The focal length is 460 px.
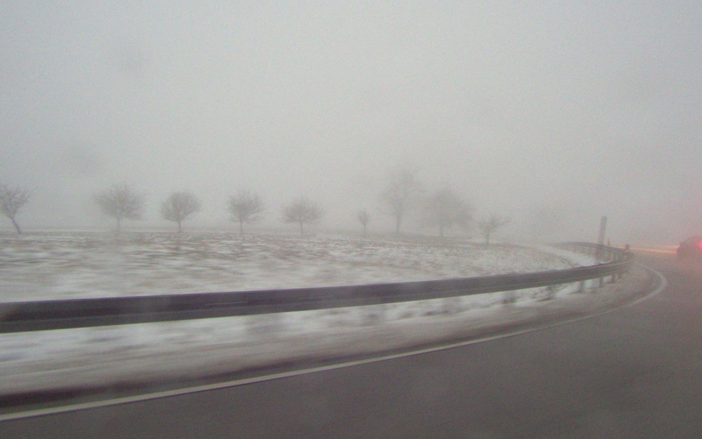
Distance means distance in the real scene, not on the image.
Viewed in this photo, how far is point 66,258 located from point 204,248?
27.8ft

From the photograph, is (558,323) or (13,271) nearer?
(558,323)

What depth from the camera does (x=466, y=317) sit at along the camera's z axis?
809 cm

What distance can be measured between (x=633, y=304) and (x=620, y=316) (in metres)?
2.10

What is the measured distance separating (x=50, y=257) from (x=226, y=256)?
260 inches

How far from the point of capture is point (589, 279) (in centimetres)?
1275

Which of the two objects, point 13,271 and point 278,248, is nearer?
point 13,271

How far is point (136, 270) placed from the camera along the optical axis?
12907 millimetres

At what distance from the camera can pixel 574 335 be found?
7357 millimetres

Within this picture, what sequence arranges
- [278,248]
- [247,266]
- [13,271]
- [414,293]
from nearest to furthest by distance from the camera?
[414,293], [13,271], [247,266], [278,248]

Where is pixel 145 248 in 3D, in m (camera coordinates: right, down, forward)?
(-9.95, 1.35, 21.32)

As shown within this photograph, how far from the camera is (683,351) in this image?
6600 mm

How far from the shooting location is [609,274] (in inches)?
626

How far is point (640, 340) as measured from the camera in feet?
23.9

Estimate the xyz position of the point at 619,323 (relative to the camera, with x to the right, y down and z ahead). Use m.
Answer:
(4.79, 1.81, 8.53)

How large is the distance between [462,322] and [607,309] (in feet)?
14.1

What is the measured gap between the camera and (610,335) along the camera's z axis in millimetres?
7471

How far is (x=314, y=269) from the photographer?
16091mm

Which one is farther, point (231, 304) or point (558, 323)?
point (558, 323)

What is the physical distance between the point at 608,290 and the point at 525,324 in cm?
580

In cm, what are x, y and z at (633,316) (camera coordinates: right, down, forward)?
(559, 185, 948)

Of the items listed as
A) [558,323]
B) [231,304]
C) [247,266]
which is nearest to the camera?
[231,304]

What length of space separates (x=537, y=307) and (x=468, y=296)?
13.2 ft
